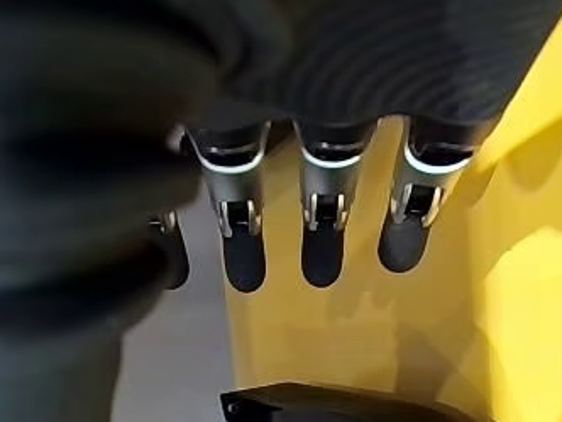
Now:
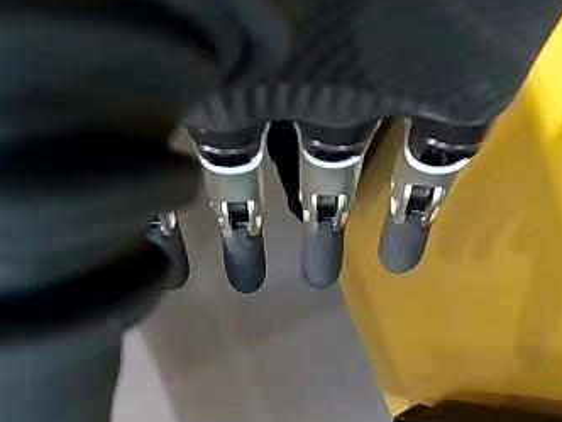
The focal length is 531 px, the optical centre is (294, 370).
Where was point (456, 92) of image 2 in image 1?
on the gripper
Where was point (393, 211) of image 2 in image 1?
on the gripper
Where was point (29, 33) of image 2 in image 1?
on the gripper
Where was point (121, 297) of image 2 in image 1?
on the gripper
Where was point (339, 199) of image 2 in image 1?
on the gripper
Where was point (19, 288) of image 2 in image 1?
on the gripper
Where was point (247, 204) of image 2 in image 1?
on the gripper
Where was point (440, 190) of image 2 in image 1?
on the gripper
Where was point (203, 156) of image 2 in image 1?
on the gripper
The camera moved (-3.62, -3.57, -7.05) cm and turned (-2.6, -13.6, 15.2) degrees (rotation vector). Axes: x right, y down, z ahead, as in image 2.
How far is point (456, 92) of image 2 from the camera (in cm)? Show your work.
In image 1: it moves with the camera, so can't triangulate
Depth: about 8.2 cm
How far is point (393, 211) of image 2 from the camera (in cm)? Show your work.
In image 1: it moves with the camera, so can't triangulate
Depth: about 16.3 cm
